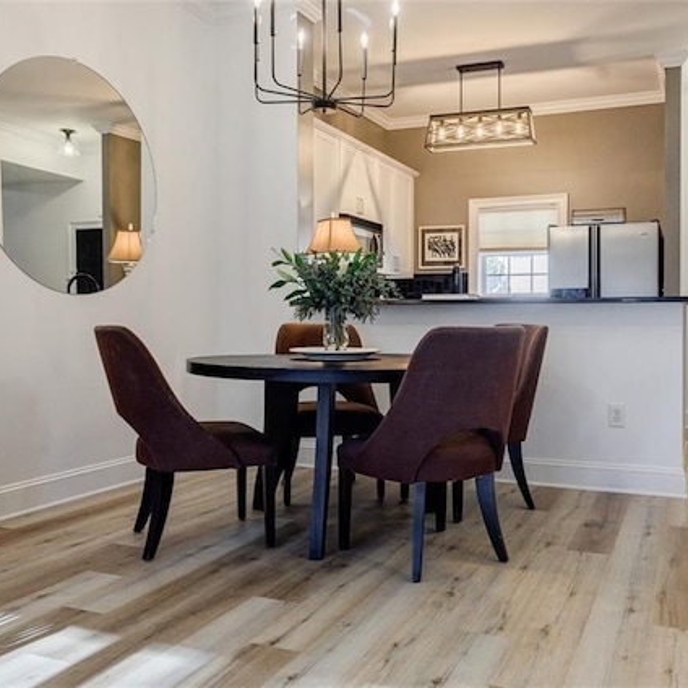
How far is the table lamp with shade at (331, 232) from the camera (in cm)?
419.1
